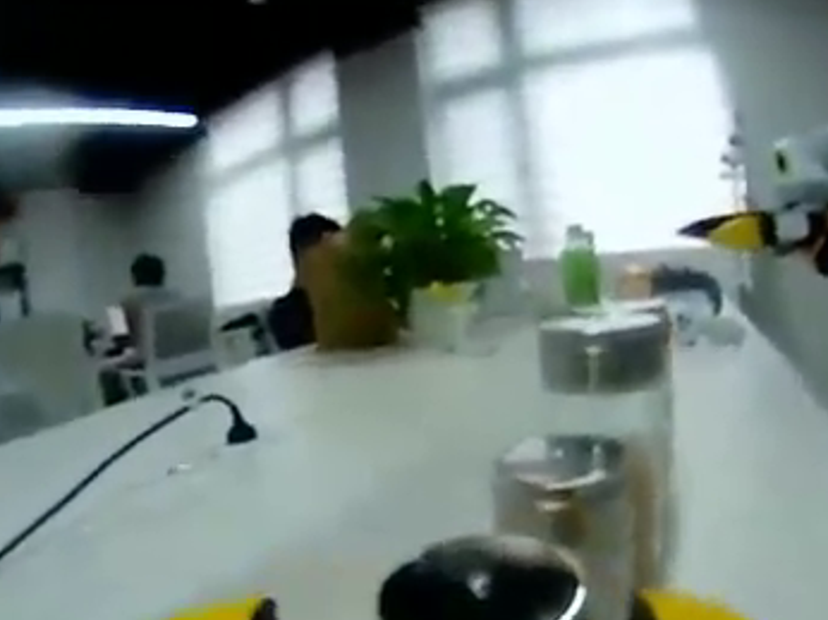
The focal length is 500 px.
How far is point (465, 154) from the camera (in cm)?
267.2
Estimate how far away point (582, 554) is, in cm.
14.1
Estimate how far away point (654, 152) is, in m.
2.187
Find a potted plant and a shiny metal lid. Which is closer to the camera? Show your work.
Potted plant: at (424, 245), depth: about 100.1 cm
Shiny metal lid: at (599, 353), depth: about 19.2 cm
Comparison: 19.2 < 100.1
Closer to the camera: shiny metal lid
